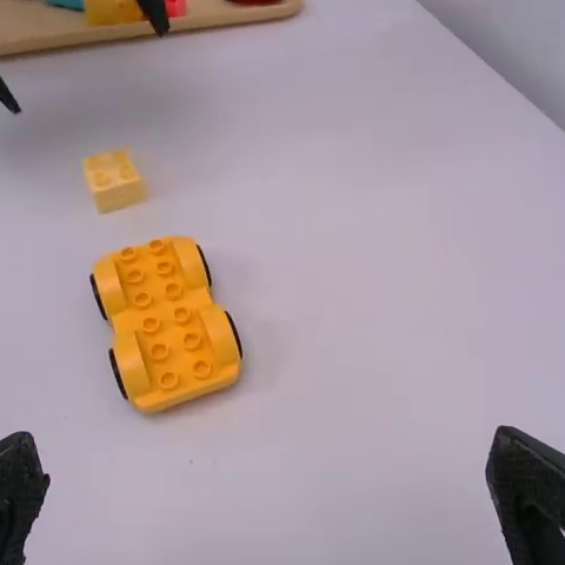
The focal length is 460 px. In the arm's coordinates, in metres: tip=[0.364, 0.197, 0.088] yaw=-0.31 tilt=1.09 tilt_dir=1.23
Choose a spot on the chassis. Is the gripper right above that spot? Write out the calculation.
Chassis: at (167, 324)
Where the gripper would land: (250, 545)
Gap right in the image ≈ -0.044 m
Gap up in the image ≈ 0.096 m
Image right, in the arm's axes = (cos(yaw), sin(yaw)) = (cos(-0.31), sin(-0.31)) = (0.952, -0.305)
Image up, in the arm's axes = (-sin(yaw), cos(yaw)) = (0.305, 0.952)
Move = gap right × image right + gap up × image up = -0.044 × (0.952, -0.305) + 0.096 × (0.305, 0.952) = (-0.013, 0.105) m
Target = tip + move = (0.364, 0.197) + (-0.013, 0.105) = (0.351, 0.302) m
Distance to move = √((-0.013)² + 0.105²) = 0.106 m
Lined up (within 0.02 m)? 0.106 ≥ 0.02, so no
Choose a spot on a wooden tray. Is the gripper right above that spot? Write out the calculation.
Wooden tray: at (207, 24)
Where the gripper would land: (250, 545)
Gap right in the image ≈ -0.049 m
Gap up in the image ≈ 0.431 m
Image right, in the arm's axes = (cos(yaw), sin(yaw)) = (cos(-0.31), sin(-0.31)) = (0.952, -0.305)
Image up, in the arm's axes = (-sin(yaw), cos(yaw)) = (0.305, 0.952)
Move = gap right × image right + gap up × image up = -0.049 × (0.952, -0.305) + 0.431 × (0.305, 0.952) = (0.085, 0.425) m
Target = tip + move = (0.364, 0.197) + (0.085, 0.425) = (0.449, 0.622) m
Distance to move = √(0.085² + 0.425²) = 0.433 m
Lined up (within 0.02 m)? 0.433 ≥ 0.02, so no
